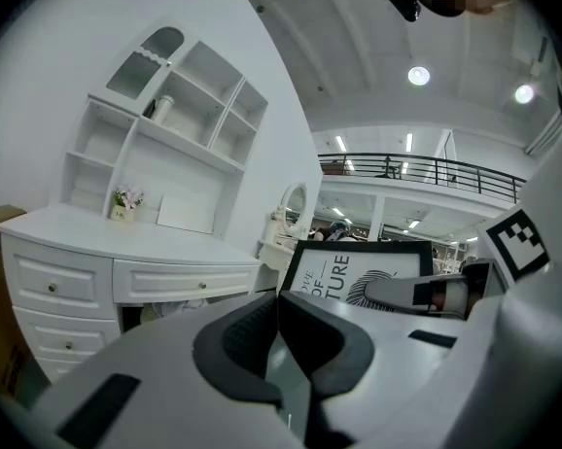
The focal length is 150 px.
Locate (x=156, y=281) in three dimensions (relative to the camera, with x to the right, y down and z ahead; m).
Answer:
(-0.387, 0.181, 0.357)

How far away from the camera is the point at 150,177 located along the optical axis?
0.674 metres

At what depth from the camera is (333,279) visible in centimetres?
19.2

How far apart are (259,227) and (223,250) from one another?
783 mm

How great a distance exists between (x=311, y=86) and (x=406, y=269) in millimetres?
5461

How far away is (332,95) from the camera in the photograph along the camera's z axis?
3.623m

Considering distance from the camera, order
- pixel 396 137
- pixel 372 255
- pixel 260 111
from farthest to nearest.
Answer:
pixel 396 137, pixel 260 111, pixel 372 255

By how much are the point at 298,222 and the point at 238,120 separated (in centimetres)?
147.9

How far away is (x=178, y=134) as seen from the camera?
577mm

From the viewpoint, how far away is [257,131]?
94.4cm

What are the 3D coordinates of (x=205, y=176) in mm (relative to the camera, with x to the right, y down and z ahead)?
(-545, -349, 961)

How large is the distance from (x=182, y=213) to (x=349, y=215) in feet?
17.562

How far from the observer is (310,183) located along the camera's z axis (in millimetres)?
2160

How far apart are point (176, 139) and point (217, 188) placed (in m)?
0.475

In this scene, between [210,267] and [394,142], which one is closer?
[210,267]

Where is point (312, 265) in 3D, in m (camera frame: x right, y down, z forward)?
(0.050, 0.065, 0.224)

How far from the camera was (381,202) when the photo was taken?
3185mm

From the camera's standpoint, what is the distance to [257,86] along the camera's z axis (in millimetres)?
1036

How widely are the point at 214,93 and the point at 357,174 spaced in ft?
13.649

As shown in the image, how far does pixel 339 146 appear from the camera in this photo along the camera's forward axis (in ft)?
15.290

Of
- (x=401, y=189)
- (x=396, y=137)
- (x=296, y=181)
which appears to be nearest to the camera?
(x=296, y=181)
